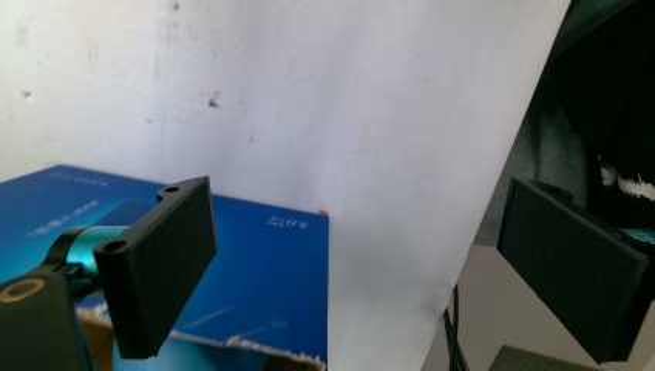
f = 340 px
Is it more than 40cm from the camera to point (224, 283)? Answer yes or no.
no
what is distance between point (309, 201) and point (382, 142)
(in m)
0.084
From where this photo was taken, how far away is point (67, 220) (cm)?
21.6
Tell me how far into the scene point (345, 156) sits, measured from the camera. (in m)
0.294
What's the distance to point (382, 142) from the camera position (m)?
0.290
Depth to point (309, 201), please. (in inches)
12.1
